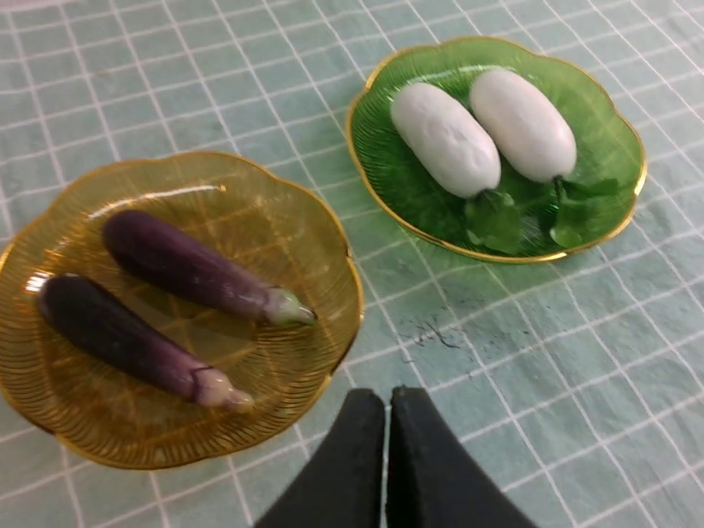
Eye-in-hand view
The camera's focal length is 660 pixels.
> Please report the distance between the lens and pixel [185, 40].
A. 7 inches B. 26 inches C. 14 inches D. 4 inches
B.
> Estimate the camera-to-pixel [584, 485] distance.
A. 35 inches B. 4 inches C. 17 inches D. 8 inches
C.
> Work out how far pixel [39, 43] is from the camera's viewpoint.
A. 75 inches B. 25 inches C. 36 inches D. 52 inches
B.
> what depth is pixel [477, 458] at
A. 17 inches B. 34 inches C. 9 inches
A.
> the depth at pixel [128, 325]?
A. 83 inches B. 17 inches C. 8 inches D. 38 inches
B.
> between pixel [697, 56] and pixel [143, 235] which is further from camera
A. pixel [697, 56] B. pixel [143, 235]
A.
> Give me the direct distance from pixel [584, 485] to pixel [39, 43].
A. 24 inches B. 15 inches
A.
